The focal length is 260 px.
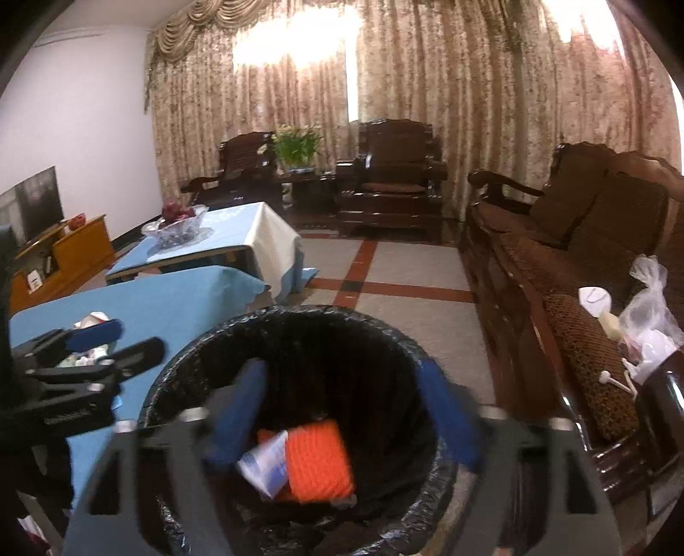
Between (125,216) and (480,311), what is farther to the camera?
(125,216)

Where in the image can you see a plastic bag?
(650,308)

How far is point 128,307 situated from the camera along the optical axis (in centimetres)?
44.8

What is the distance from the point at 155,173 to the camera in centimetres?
301.7

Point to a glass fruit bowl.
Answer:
(180, 227)

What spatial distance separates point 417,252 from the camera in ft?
5.856

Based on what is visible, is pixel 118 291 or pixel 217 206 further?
pixel 217 206

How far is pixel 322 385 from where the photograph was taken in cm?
38.5

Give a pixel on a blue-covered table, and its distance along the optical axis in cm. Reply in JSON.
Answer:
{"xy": [171, 300], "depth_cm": 46.7}

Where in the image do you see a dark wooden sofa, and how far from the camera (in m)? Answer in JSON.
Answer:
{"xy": [535, 257], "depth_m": 0.823}

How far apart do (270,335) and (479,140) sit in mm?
2701

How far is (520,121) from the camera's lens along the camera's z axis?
5.808ft

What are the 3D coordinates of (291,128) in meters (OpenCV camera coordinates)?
(-0.433, -1.397, 1.907)

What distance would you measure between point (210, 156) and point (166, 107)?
1.295 m

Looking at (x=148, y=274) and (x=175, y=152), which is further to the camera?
(x=175, y=152)

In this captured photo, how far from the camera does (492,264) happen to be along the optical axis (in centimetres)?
99.5

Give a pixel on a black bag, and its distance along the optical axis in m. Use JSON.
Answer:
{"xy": [180, 368], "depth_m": 0.272}

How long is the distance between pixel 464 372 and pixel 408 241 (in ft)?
4.225

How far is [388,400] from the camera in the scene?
31.5cm

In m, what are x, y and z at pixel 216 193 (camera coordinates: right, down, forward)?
(-1.347, -1.041, 2.438)

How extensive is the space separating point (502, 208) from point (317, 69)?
7.403ft

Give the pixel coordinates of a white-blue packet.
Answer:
(265, 464)

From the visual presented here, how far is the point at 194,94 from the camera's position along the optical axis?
232.2 centimetres
